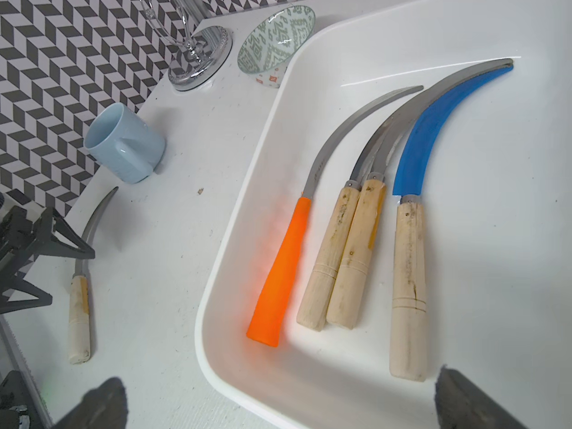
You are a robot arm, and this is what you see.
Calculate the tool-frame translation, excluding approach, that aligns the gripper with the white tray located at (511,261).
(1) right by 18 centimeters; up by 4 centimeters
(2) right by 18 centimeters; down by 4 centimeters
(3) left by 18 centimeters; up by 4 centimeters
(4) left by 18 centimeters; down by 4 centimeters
2
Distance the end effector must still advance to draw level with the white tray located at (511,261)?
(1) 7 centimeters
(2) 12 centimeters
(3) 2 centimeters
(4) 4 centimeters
2
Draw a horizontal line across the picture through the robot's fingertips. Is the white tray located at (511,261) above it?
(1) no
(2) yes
2
